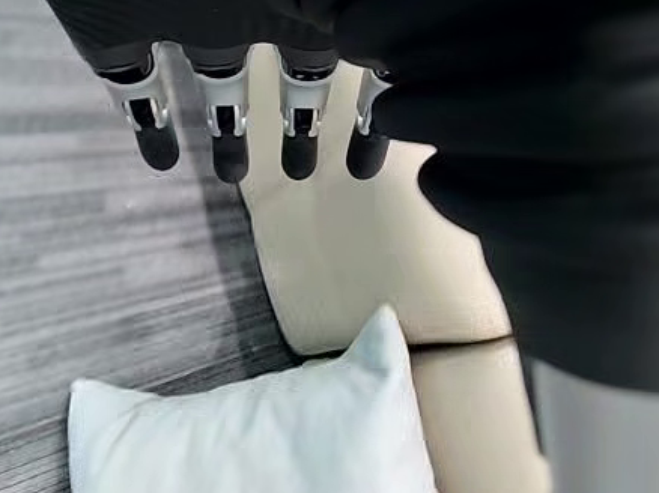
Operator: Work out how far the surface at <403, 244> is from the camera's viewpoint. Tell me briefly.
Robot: From the lens, the surface at <403, 244> is about 45.1 cm away.
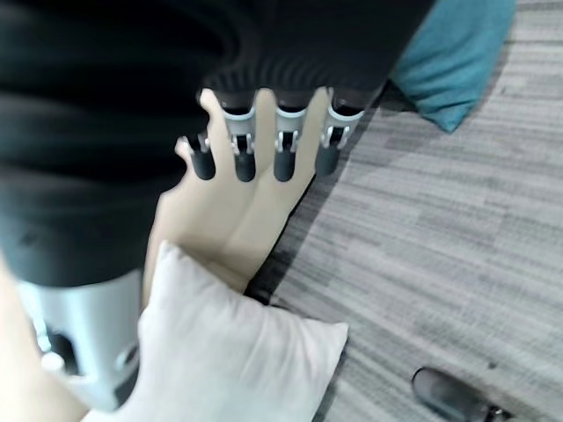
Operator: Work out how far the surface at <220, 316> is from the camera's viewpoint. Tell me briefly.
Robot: From the lens, the surface at <220, 316> is about 40.9 cm away.
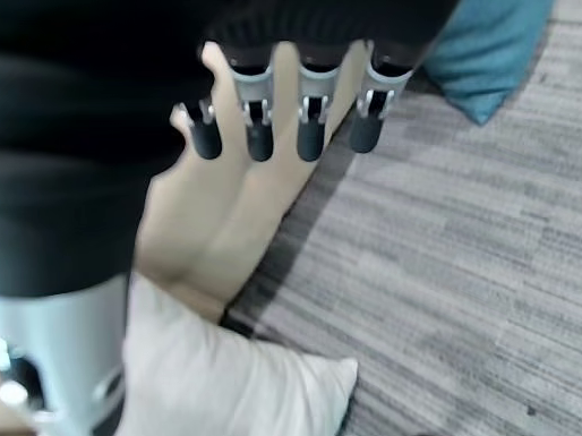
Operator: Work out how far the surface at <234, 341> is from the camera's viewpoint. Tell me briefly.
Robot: From the lens, the surface at <234, 341> is about 43.5 cm away.
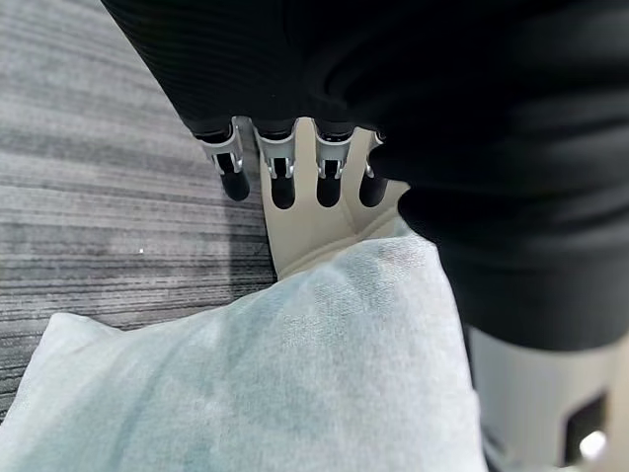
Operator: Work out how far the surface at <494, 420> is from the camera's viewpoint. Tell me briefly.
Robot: From the lens, the surface at <494, 420> is about 6.8 cm away.
